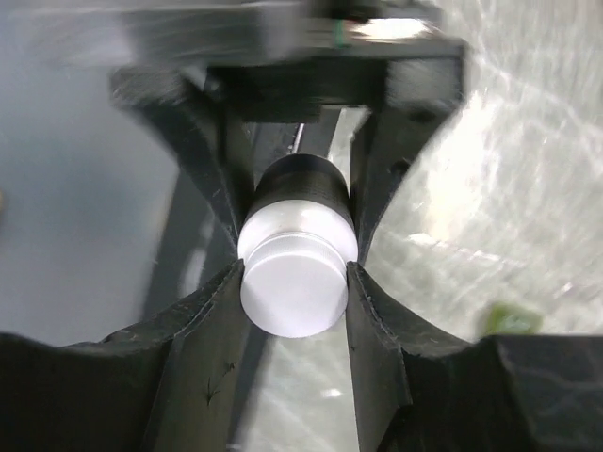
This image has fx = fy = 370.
Q: Determine whether the small round jar is wider than 70 mm.
A: No.
Q: Looking at this photo, what's the depth of the round white cap?
A: About 129 mm.
Q: Estimate depth: the small round jar.
A: About 128 mm.
